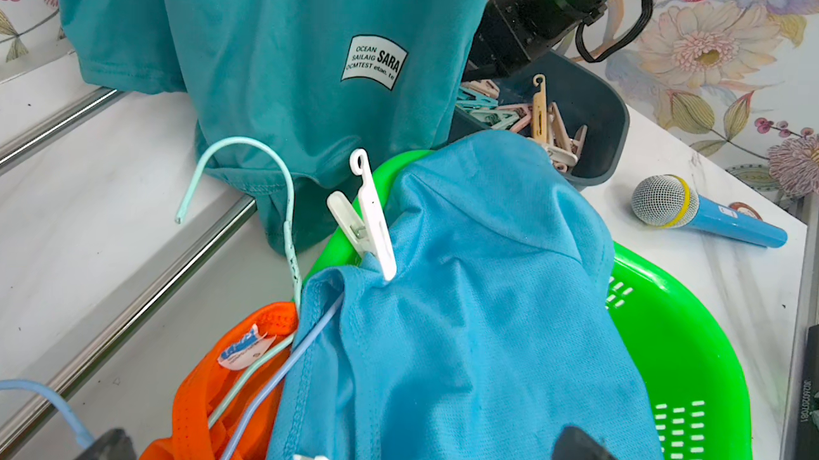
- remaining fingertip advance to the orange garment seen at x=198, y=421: 5.5 cm
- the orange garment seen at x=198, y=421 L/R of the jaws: Left
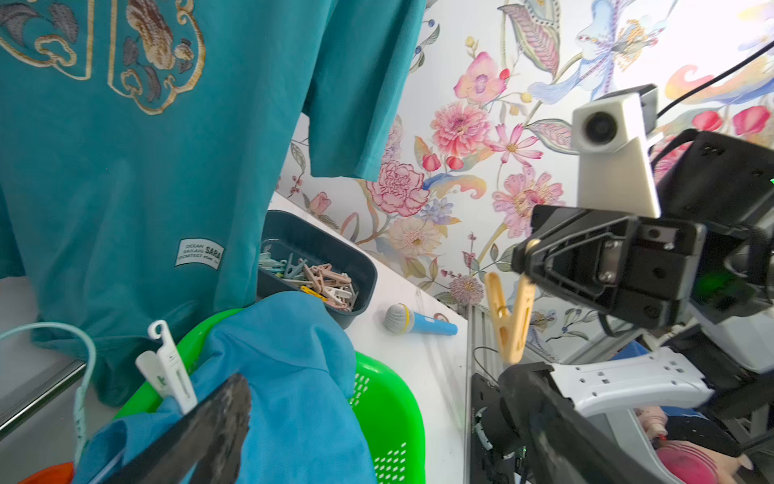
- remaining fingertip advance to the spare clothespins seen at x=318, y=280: 34.7 cm
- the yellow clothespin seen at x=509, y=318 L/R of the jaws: Right
